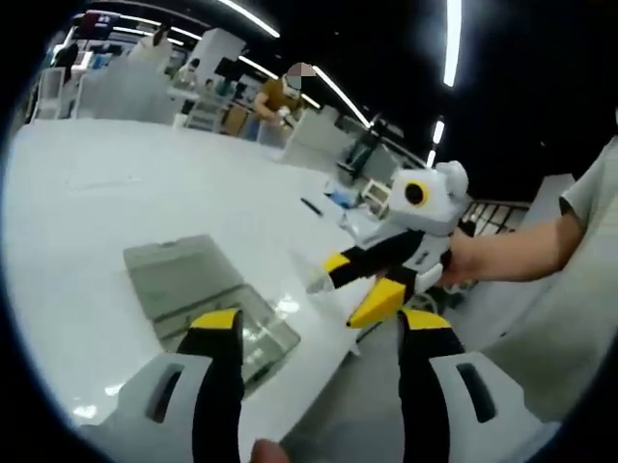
Compute the depth of the person at (279, 96) in camera coordinates. (Unit: feet) No need to be exact. Number only. 5
0.57 feet: is the fixture at (206, 298) farther than that from the camera? (Y/N) Y
Which one is more distant from the lens: point (474, 342) or point (405, 228)? point (474, 342)
What is the distance between the person at (279, 96) and the fixture at (206, 298), measured point to point? (Unit: feet) No need to be exact. Number only. 5
